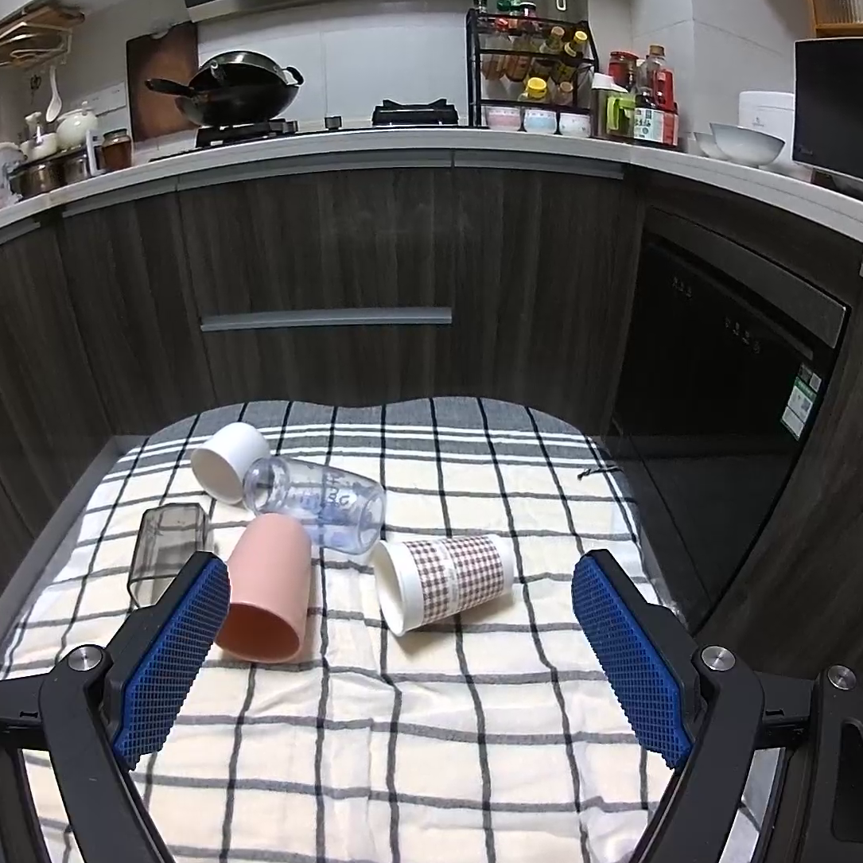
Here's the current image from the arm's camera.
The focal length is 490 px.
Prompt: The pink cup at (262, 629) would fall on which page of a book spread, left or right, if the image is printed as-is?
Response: left

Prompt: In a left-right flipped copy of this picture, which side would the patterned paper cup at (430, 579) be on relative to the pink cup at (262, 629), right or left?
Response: left

